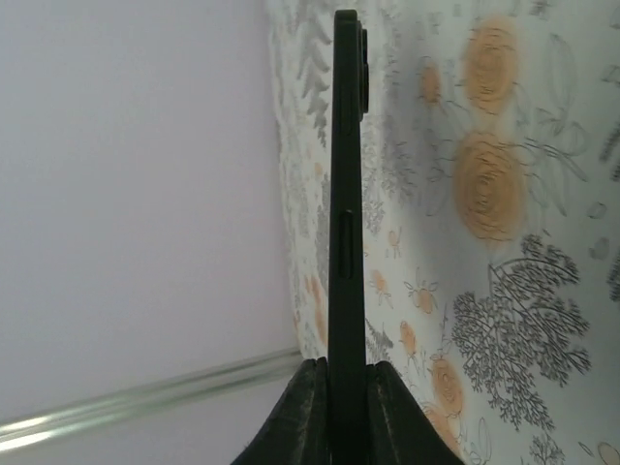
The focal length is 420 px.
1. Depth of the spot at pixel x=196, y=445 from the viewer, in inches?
21 inches.
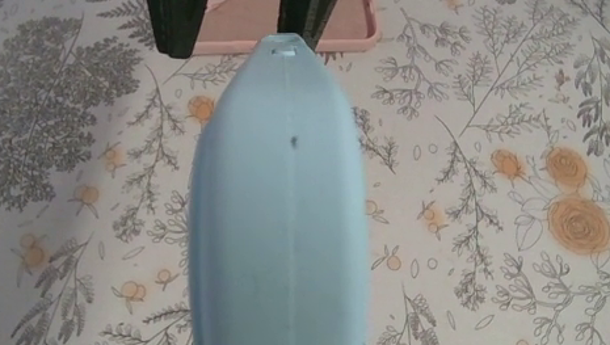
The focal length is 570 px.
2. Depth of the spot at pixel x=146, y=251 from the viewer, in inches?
13 inches.
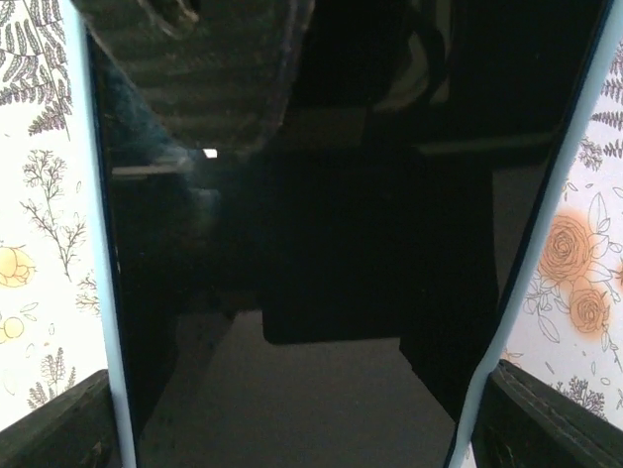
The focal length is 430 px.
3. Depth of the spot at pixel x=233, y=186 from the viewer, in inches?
3 inches.
